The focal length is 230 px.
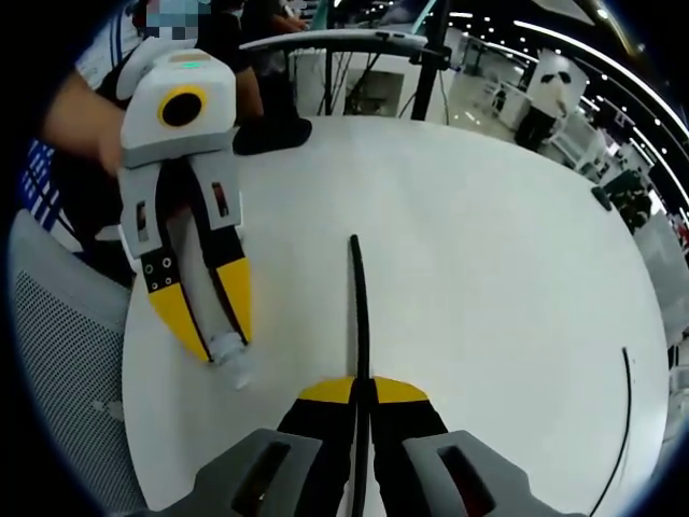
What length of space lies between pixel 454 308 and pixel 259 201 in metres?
0.187

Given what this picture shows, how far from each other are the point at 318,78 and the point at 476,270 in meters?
1.516

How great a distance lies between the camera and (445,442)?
1.87 inches

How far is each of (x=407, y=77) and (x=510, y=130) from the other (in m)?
2.564

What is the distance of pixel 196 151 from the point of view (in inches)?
4.13

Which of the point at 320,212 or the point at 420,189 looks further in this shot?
the point at 420,189

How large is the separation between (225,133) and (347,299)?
0.138m

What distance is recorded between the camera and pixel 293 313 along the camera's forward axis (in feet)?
0.464

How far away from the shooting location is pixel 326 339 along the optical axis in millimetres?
135

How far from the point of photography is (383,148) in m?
0.253

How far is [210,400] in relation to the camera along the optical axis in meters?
0.105

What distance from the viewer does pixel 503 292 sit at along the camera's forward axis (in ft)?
0.535

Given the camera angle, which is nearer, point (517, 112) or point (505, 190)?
point (505, 190)

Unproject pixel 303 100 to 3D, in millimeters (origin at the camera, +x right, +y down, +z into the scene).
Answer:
(-336, -1086, 1159)

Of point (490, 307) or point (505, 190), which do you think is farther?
point (505, 190)

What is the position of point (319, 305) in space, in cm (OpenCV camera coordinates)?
(-2.3, 2.4, 14.6)

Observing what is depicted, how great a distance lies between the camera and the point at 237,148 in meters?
0.221

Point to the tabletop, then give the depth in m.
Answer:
(506, 247), 0.189 m
